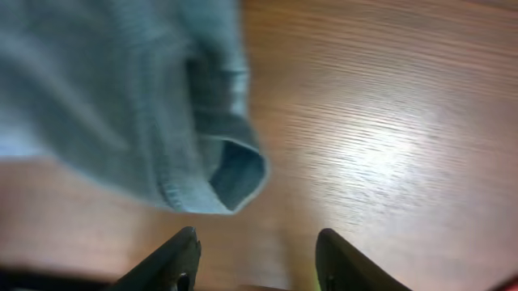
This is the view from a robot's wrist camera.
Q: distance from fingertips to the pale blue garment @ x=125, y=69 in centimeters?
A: 11.8 centimeters
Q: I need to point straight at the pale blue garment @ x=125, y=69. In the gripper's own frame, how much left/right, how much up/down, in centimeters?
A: 7.4 centimeters to the left / 4.9 centimeters up
